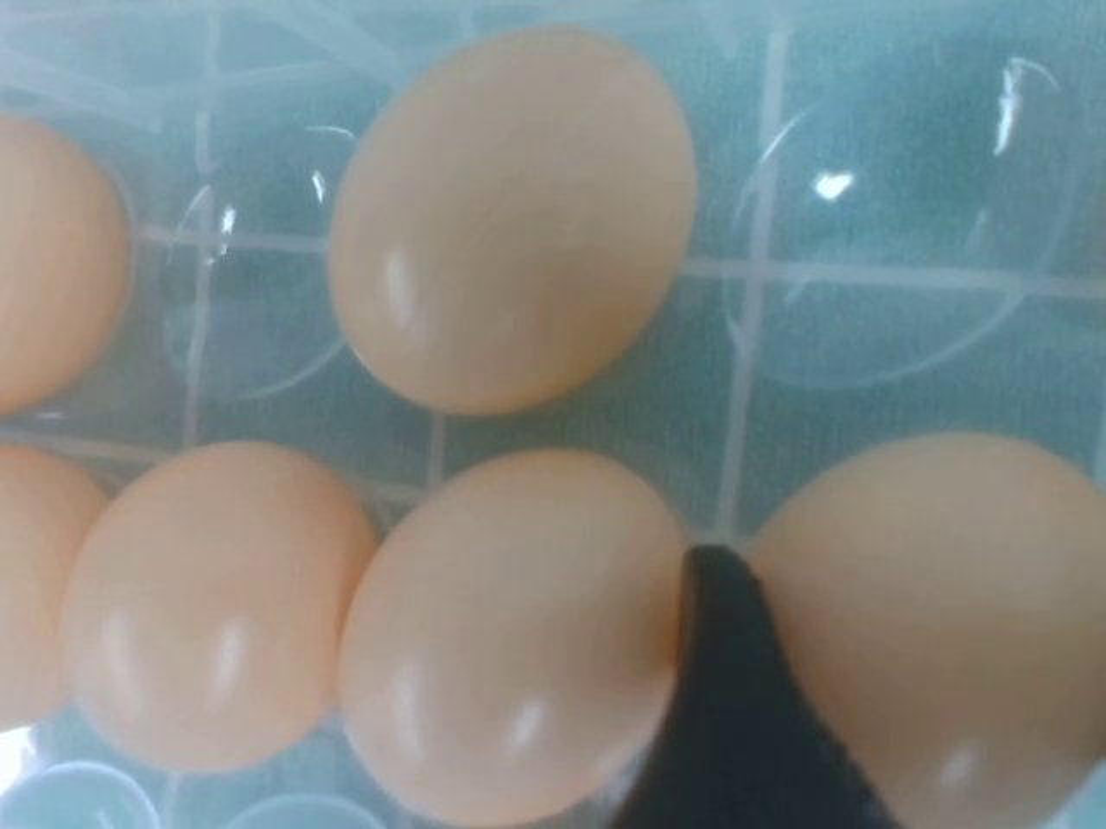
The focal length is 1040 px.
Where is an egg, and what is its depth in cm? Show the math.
Pixel: (515, 208)
Edge pixels: (362, 360), (665, 83)
Apparent size = √((665 − 362)² + (360 − 83)²) = 411 px
Real size ≈ 5.2 cm
Depth = focal length × real size / apparent size = 1040 × 5.2 / 411 = 13.2 cm
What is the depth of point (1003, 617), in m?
0.110
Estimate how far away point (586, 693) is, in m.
0.122
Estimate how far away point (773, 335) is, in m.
0.150
